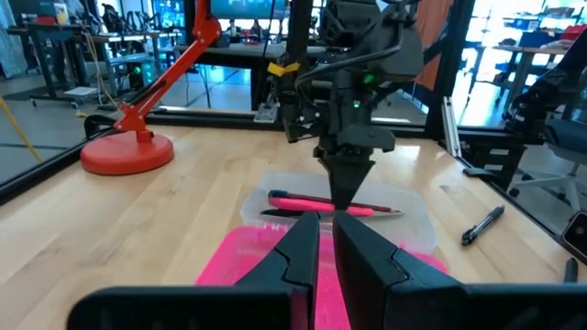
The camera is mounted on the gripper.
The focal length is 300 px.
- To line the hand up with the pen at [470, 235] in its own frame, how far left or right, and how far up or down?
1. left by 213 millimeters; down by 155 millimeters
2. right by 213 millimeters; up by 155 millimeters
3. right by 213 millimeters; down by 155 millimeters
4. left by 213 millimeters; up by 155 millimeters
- 3
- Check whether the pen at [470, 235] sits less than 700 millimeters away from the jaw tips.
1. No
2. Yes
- 2
